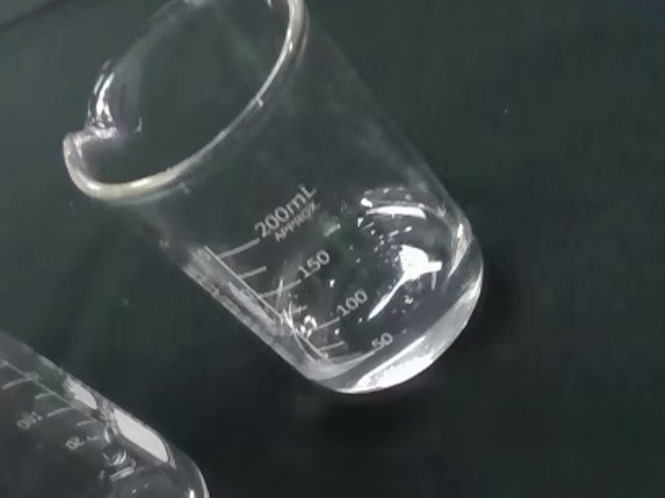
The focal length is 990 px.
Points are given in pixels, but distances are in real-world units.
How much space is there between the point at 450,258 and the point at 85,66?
297 millimetres

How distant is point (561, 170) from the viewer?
0.28 metres

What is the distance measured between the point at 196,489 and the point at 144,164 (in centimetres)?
9.3

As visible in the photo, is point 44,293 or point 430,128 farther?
point 44,293

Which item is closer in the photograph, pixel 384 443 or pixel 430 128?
pixel 384 443

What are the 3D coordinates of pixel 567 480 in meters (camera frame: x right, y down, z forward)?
(0.053, 0.053, 0.227)

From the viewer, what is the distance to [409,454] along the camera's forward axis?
0.834 feet

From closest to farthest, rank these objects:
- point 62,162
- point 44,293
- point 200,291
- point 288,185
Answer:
point 288,185, point 200,291, point 44,293, point 62,162

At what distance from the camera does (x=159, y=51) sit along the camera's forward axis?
25.7 centimetres

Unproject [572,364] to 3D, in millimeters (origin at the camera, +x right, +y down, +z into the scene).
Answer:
(58, 28, 244)

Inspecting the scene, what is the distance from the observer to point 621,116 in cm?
28.4

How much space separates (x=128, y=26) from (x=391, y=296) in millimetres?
298

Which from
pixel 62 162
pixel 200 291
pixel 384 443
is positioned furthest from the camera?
pixel 62 162

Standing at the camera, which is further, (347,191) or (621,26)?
(621,26)

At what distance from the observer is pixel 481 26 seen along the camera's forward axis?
343mm

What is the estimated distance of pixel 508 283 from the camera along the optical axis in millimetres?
270

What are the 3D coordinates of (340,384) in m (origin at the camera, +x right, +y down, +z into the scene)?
(0.002, 0.037, 0.273)

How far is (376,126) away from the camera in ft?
0.79

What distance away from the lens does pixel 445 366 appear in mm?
264

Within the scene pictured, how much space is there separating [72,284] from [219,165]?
19.9 cm

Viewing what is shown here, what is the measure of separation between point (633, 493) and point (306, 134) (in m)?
0.10

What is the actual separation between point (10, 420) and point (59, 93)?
298 mm

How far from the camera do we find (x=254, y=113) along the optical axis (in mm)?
205
